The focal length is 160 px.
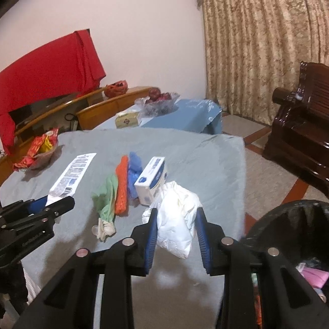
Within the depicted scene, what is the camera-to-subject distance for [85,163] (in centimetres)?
23.0

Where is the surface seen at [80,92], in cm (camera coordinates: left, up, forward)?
(77.1, 65.9, 115.5)

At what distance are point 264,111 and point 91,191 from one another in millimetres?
2203

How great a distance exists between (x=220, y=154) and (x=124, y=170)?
270 millimetres

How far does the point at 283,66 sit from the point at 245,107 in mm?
885

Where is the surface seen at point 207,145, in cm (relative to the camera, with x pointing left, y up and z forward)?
(-13.4, 6.0, 47.9)

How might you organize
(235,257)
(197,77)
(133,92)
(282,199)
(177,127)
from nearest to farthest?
1. (235,257)
2. (177,127)
3. (282,199)
4. (133,92)
5. (197,77)

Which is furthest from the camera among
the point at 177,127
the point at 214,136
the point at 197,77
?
the point at 197,77

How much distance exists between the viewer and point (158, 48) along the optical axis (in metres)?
1.665

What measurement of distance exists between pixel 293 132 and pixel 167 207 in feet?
4.056

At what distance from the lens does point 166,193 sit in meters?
0.113

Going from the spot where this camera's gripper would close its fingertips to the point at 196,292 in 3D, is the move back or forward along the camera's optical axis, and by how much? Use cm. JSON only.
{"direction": "forward", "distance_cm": 3.4}

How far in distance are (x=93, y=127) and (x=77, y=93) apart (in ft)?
1.283

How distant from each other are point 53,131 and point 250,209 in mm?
1205

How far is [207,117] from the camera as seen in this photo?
0.937 m

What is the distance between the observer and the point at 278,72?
50.24 inches

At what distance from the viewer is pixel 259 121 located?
73.15 inches

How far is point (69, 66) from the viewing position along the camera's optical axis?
103.4cm

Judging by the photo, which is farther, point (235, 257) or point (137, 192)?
point (137, 192)

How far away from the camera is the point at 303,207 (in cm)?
20.8

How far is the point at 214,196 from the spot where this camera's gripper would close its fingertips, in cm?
20.5

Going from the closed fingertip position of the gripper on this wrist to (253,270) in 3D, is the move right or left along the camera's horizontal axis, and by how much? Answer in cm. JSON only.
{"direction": "right", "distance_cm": 3.3}

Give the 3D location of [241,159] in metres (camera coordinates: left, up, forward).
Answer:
(-0.203, 0.016, 0.376)

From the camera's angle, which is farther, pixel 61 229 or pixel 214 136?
pixel 214 136

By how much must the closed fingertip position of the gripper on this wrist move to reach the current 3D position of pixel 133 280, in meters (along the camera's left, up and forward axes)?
(0.065, -0.140, 0.068)

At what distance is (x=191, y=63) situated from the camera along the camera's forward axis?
2.033 meters

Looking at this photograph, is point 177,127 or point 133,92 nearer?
point 177,127
